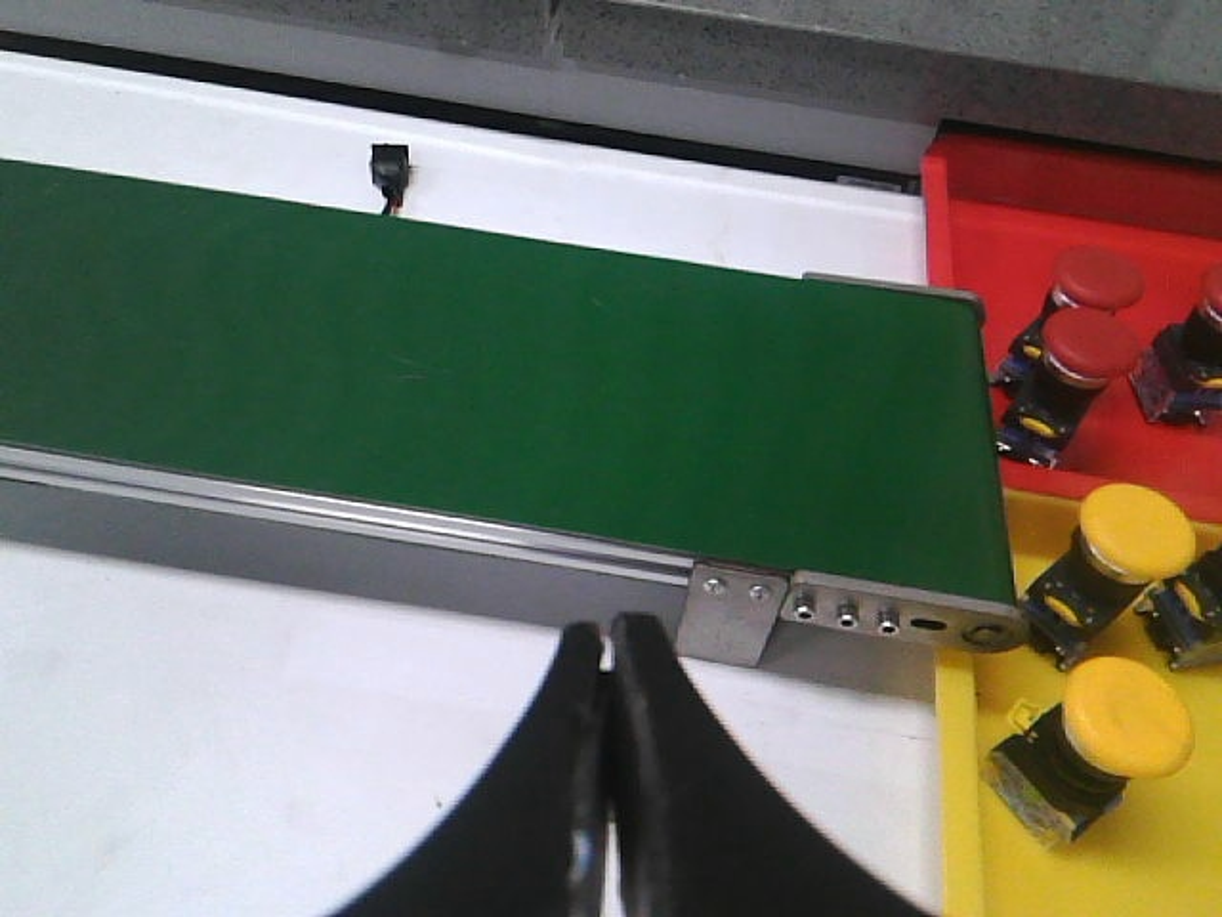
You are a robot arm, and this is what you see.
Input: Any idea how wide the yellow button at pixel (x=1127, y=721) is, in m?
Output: 0.036 m
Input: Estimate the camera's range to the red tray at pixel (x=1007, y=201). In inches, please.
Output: 21.7 in
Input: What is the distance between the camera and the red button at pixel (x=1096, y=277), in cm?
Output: 40.7 cm
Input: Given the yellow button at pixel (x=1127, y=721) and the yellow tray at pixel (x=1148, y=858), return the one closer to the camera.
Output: The yellow button
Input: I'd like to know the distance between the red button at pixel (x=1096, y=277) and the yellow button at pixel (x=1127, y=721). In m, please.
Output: 0.206 m
